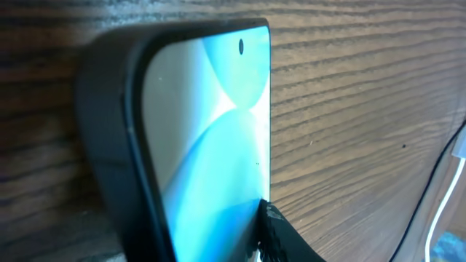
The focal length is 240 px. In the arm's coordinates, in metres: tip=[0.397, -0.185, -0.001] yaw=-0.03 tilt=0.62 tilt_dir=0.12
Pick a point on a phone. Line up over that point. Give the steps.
Phone: pixel (172, 90)
Spot straight below the gripper: (231, 215)
Gap right in the picture ~ -0.024 m
Gap up in the picture ~ 0.054 m
Picture right, in the arm's axes = (cos(yaw), sin(yaw)) = (cos(-0.03), sin(-0.03)) = (1.000, -0.030)
Picture up, in the arm's axes = (-sin(yaw), cos(yaw)) = (0.030, 1.000)
Move = gap right * picture right + gap up * picture up = -0.024 * (1.000, -0.030) + 0.054 * (0.030, 1.000) = (-0.022, 0.055) m
Goal = tip + move = (0.397, -0.185) + (-0.022, 0.055) = (0.375, -0.130) m
Distance to move = sqrt((-0.022)**2 + 0.055**2) = 0.059 m
Lined up before the move (within 0.02 m)? 0.059 >= 0.02, so no
